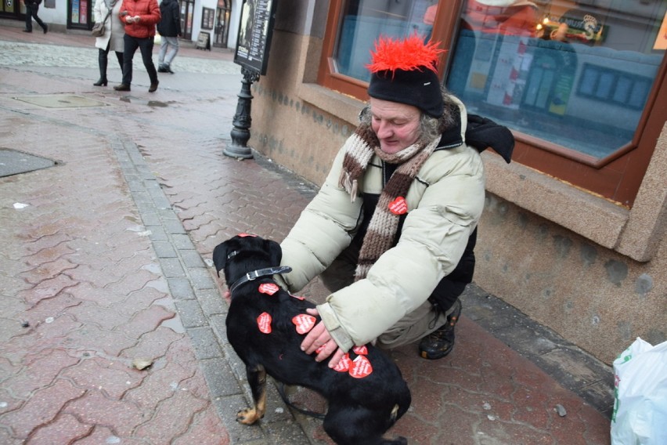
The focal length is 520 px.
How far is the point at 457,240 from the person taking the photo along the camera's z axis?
2.35 m

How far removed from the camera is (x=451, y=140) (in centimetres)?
253

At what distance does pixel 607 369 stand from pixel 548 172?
1440mm

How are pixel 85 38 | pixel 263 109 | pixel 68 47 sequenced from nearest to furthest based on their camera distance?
pixel 263 109, pixel 68 47, pixel 85 38

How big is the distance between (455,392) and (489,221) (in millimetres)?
1679

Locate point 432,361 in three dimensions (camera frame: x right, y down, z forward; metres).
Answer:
(0.62, 0.86, 3.25)

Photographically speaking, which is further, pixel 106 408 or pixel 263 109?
pixel 263 109

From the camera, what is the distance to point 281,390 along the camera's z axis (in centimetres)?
269

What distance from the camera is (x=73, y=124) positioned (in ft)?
23.3

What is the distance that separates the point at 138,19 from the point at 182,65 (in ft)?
25.7

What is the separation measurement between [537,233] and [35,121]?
6.30 m

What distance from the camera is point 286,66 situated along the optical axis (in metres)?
7.00

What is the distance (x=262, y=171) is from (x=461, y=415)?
4.58 metres

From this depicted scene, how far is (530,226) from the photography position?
391cm

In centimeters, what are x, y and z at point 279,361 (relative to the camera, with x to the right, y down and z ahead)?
(-23, 59, 221)

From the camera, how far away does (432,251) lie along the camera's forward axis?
89.7 inches

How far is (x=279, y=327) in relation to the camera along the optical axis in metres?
2.21

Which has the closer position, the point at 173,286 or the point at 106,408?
the point at 106,408

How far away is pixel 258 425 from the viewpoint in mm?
2496

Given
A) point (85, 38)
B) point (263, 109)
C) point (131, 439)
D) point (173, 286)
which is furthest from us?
point (85, 38)

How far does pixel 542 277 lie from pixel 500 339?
1.96 ft

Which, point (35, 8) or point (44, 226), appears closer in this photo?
point (44, 226)

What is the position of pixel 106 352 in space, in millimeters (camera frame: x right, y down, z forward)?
(-1222, 696, 2814)
